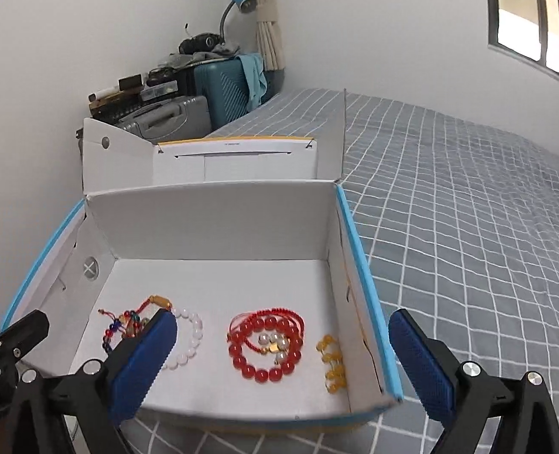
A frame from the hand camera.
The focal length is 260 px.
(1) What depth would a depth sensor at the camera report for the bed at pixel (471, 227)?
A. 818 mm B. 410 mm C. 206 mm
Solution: B.
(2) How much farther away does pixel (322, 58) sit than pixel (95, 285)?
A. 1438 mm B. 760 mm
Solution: B.
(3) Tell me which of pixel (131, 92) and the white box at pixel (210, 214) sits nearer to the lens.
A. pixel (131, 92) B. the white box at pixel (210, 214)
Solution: B.
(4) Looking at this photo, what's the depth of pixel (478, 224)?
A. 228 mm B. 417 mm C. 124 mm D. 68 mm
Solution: B.
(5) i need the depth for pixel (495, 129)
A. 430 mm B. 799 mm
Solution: B.
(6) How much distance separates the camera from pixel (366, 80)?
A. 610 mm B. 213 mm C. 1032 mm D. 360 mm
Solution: C.
